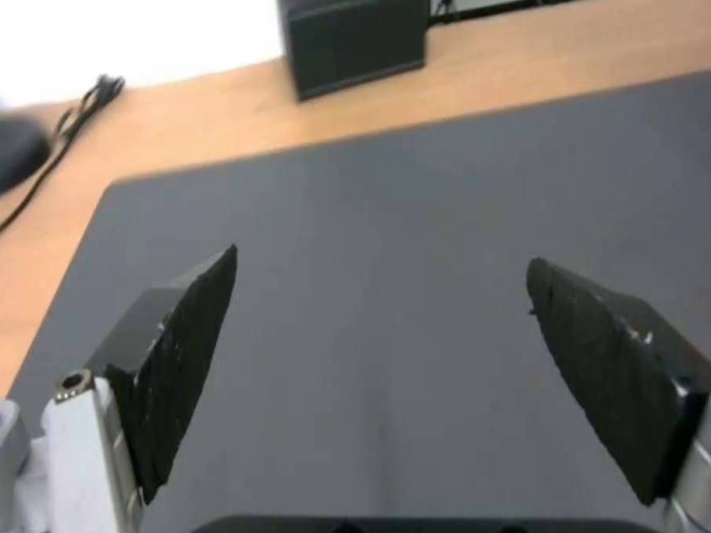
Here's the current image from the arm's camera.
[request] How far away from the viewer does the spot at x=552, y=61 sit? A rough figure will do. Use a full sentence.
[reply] The camera is separated from the spot at x=552, y=61 by 556 millimetres.
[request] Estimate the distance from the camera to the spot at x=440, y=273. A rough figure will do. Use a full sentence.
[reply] The distance from the camera to the spot at x=440, y=273 is 336 millimetres.
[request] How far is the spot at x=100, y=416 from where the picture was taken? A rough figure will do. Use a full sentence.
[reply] The camera is separated from the spot at x=100, y=416 by 69 millimetres.
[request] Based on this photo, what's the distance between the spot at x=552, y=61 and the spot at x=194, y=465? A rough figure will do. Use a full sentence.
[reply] The Euclidean distance from the spot at x=552, y=61 to the spot at x=194, y=465 measures 594 millimetres.
